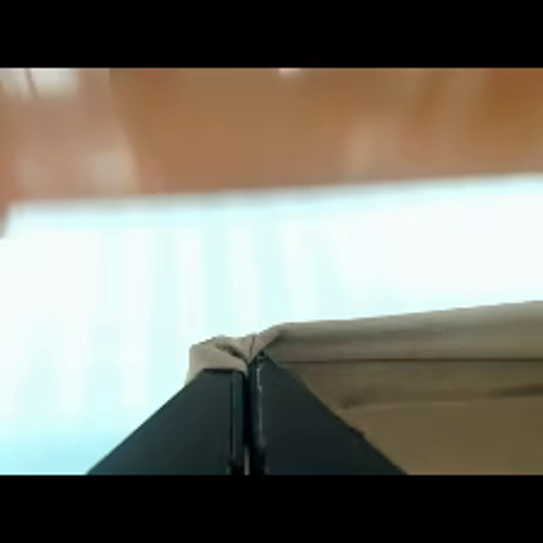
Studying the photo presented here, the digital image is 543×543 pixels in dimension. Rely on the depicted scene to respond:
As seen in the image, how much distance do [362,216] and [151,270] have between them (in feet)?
1.035

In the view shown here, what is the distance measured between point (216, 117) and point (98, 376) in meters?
0.477

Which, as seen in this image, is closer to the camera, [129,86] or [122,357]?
[122,357]

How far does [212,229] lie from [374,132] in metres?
0.333

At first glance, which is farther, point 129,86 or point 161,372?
point 129,86

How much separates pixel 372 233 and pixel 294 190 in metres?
0.134

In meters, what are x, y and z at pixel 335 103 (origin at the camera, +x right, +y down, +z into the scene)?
(0.140, -0.303, 0.992)

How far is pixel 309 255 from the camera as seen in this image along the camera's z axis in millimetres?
814

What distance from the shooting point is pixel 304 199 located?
87.1cm

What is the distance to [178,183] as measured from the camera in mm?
880

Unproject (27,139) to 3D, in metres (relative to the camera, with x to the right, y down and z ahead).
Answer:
(-0.355, -0.223, 0.916)

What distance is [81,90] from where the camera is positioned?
3.198 feet

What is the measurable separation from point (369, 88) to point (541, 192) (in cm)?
33.3

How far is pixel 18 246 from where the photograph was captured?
81.3cm

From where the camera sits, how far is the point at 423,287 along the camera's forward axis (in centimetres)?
78.6

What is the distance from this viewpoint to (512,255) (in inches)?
32.17

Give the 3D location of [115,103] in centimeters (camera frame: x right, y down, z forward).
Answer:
(-22.8, -29.4, 96.0)

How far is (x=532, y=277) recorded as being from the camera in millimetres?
797

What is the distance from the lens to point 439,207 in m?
0.868

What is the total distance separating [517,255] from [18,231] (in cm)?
70.6
